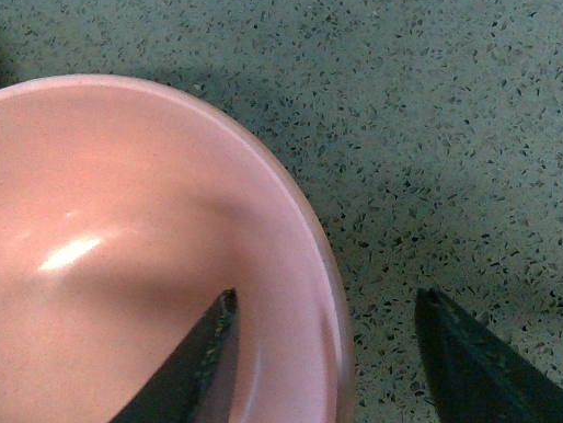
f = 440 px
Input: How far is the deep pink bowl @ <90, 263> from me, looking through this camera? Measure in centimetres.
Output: Looks like 15.4 centimetres.
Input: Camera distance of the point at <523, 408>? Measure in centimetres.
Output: Its depth is about 6.5 centimetres.
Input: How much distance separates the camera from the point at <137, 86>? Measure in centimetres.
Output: About 10.4 centimetres.
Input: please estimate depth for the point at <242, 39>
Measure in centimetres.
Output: The depth is 17.3 centimetres.
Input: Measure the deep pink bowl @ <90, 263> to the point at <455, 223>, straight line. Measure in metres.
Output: Approximately 0.126 metres.
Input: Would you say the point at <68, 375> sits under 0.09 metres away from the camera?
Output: No
